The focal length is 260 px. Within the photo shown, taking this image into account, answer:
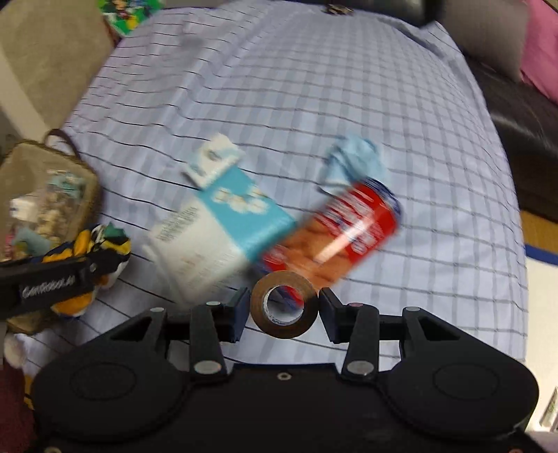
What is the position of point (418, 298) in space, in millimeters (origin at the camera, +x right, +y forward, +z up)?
(155, 265, -78)

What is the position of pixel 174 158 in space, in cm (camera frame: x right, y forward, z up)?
(-16.3, 35.5, 10.9)

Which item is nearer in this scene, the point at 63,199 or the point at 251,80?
the point at 63,199

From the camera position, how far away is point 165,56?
467 mm

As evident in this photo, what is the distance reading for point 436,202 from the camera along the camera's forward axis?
30.4 cm

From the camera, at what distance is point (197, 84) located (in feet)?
1.25

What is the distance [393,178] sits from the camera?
0.32m

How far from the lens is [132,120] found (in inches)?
14.01

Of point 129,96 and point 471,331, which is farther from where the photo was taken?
point 129,96

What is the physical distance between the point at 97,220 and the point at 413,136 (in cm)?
50.1

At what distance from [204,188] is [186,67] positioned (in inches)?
10.74

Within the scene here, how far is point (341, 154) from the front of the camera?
31.5 cm

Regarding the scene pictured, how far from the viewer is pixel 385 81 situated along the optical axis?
1.339 feet

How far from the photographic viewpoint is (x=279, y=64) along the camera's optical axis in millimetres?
428

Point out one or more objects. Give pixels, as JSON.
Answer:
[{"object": "brown tape roll", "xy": [284, 304]}]

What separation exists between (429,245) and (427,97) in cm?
30.9

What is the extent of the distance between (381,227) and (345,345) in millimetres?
129

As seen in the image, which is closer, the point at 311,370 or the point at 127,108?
the point at 311,370
